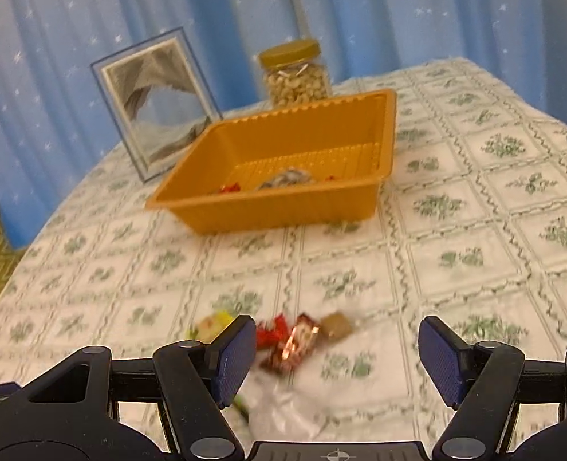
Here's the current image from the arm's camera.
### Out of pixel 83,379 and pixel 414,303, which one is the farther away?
pixel 414,303

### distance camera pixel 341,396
~0.271 m

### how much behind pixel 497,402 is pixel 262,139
~0.528 m

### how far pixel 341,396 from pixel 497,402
~0.221 m

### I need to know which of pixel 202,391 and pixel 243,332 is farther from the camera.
pixel 243,332

